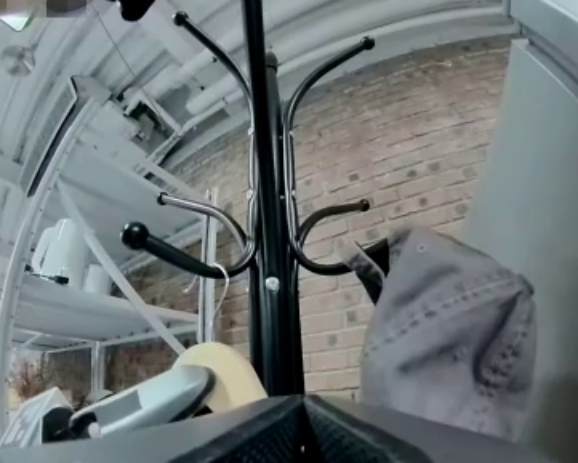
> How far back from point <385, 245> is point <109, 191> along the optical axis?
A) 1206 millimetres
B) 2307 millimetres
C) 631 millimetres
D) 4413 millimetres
C
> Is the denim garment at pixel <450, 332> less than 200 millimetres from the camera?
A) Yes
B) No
A
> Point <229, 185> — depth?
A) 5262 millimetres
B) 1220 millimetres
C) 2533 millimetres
B
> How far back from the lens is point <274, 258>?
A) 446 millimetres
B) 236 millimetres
B
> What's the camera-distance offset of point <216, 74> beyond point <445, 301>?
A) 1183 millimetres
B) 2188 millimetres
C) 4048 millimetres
A
